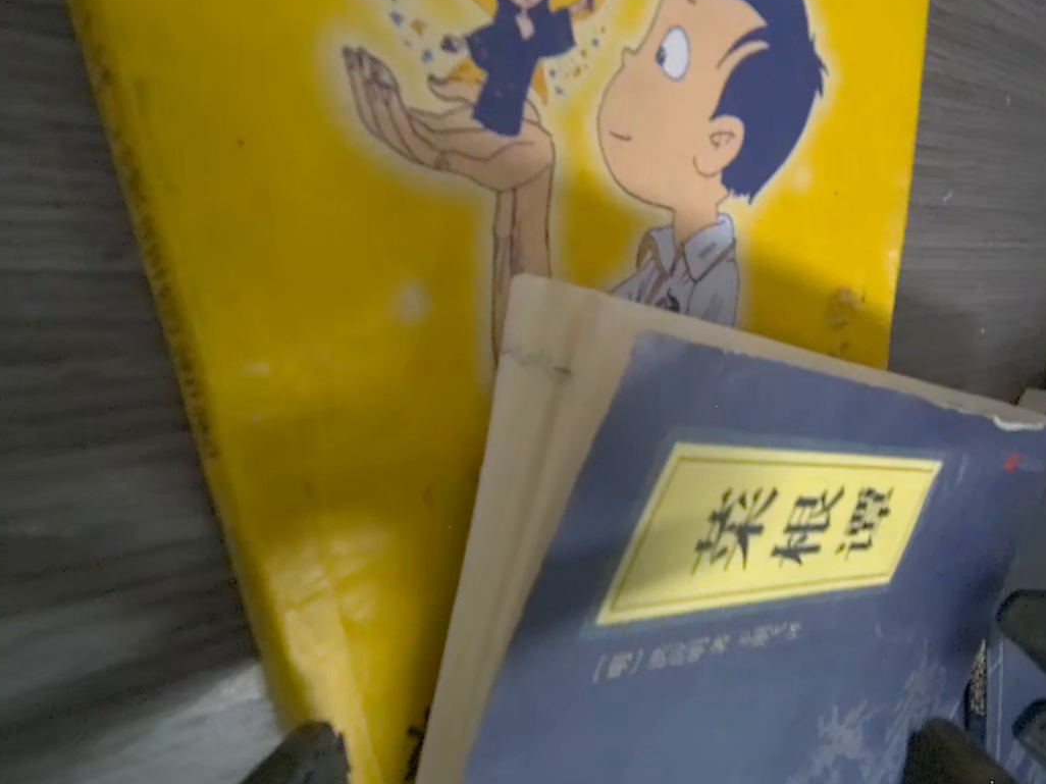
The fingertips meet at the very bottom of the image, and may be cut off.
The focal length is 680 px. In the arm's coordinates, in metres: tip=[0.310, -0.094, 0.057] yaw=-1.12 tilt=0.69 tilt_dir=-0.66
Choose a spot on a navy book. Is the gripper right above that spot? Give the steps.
Navy book: at (762, 602)
Where the gripper would land: (558, 712)
Gap right in the image ≈ 0.045 m
Gap up in the image ≈ 0.004 m
Image right, in the arm's axes = (cos(yaw), sin(yaw)) = (cos(-1.12), sin(-1.12)) = (0.436, -0.900)
Image up, in the arm's axes = (-sin(yaw), cos(yaw)) = (0.900, 0.436)
Move = gap right * image right + gap up * image up = 0.045 * (0.436, -0.900) + 0.004 * (0.900, 0.436) = (0.023, -0.039) m
New position = tip + move = (0.310, -0.094) + (0.023, -0.039) = (0.333, -0.133) m
Distance to move = sqrt(0.023^2 + (-0.039)^2) = 0.045 m
Lined up (within 0.02 m)? 0.045 >= 0.02, so no
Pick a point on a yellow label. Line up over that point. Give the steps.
Yellow label: at (762, 521)
Where the gripper would land: (558, 712)
Gap right in the image ≈ 0.040 m
Gap up in the image ≈ 0.022 m
Image right, in the arm's axes = (cos(yaw), sin(yaw)) = (cos(-1.12), sin(-1.12)) = (0.436, -0.900)
Image up, in the arm's axes = (-sin(yaw), cos(yaw)) = (0.900, 0.436)
Move = gap right * image right + gap up * image up = 0.040 * (0.436, -0.900) + 0.022 * (0.900, 0.436) = (0.037, -0.026) m
New position = tip + move = (0.310, -0.094) + (0.037, -0.026) = (0.347, -0.120) m
Distance to move = sqrt(0.037^2 + (-0.026)^2) = 0.045 m
Lined up to begin with (within 0.02 m)? 0.045 >= 0.02, so no
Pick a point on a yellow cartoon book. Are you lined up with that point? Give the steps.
Yellow cartoon book: at (476, 37)
Where the gripper would land: (558, 712)
Gap right in the image ≈ -0.004 m
Gap up in the image ≈ 0.093 m
Image right, in the arm's axes = (cos(yaw), sin(yaw)) = (cos(-1.12), sin(-1.12)) = (0.436, -0.900)
Image up, in the arm's axes = (-sin(yaw), cos(yaw)) = (0.900, 0.436)
Move = gap right * image right + gap up * image up = -0.004 * (0.436, -0.900) + 0.093 * (0.900, 0.436) = (0.082, 0.044) m
New position = tip + move = (0.310, -0.094) + (0.082, 0.044) = (0.392, -0.050) m
Distance to move = sqrt(0.082^2 + 0.044^2) = 0.093 m
Lined up (within 0.02 m)? 0.093 >= 0.02, so no
